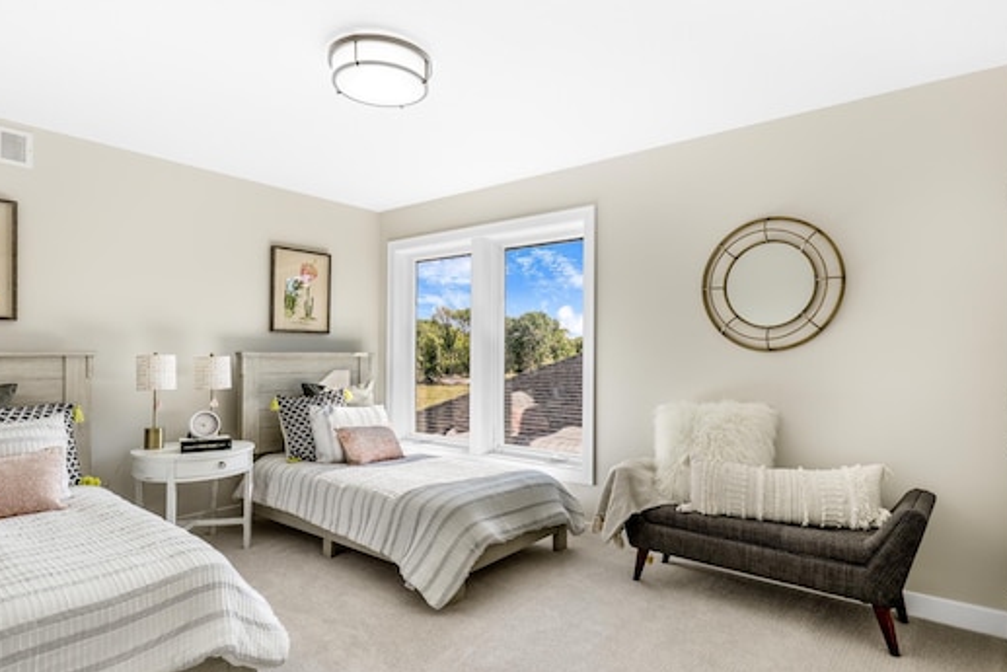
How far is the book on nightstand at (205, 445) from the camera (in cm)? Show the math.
Edges: (179, 445), (232, 443)
Physical size ≈ 31.4 cm
Size in pixels = √((232 - 179)² + (445 - 443)²) = 53 px
Focal length ≈ 600 px
Depth = focal length × physical size / size in pixels = 600 × 31.4 / 53 = 355.5 cm
